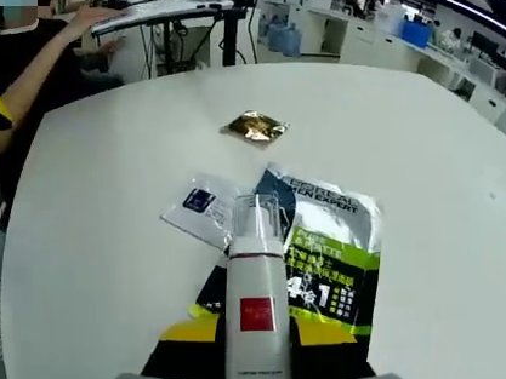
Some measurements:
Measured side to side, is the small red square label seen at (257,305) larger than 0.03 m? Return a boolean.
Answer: False
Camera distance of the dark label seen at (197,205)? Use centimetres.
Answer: 20.7 cm.
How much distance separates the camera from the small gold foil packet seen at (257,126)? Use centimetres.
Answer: 30.0 cm.
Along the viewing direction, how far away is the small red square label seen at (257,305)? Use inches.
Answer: 4.1 in.
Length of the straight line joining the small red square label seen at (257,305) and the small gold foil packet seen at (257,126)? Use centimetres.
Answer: 24.1 cm.
